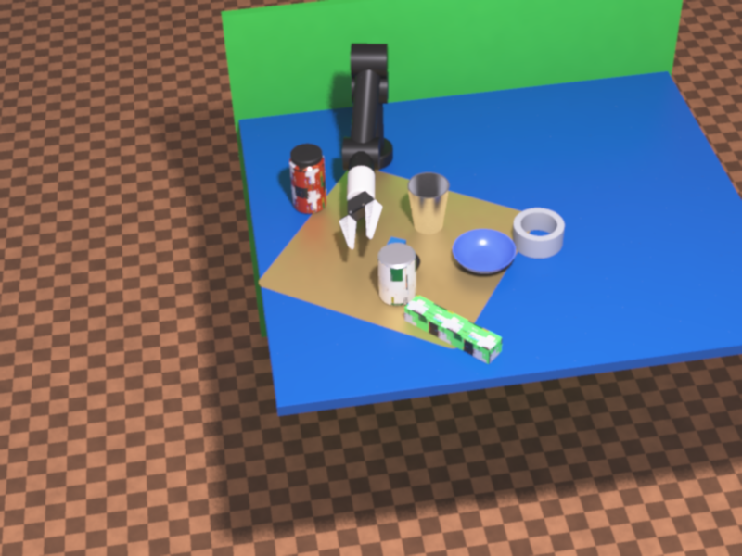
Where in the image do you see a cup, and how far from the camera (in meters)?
[428,201], 2.689 meters

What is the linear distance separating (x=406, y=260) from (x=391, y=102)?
69.9 centimetres

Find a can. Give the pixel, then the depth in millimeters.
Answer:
(397, 273), 2544 millimeters

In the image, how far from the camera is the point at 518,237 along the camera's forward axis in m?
2.69

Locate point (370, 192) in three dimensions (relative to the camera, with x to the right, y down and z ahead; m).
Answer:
(-0.001, -0.177, 2.691)

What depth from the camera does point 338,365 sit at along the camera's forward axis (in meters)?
2.50

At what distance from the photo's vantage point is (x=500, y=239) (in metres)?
2.71

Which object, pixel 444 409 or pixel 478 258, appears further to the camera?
pixel 444 409

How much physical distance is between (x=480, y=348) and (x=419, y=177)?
45.4 cm

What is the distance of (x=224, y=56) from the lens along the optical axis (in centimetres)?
462.2

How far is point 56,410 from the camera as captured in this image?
3418 mm

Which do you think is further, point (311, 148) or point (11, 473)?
point (11, 473)

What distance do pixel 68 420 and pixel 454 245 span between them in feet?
4.16

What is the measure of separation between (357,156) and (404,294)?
0.35m

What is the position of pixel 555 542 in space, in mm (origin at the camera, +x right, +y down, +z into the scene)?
(433, 622, 3066)

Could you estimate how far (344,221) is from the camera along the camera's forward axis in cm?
267.6

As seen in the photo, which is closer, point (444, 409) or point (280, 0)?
point (444, 409)

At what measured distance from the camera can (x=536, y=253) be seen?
2.69 meters

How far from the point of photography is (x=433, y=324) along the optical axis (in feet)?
8.28
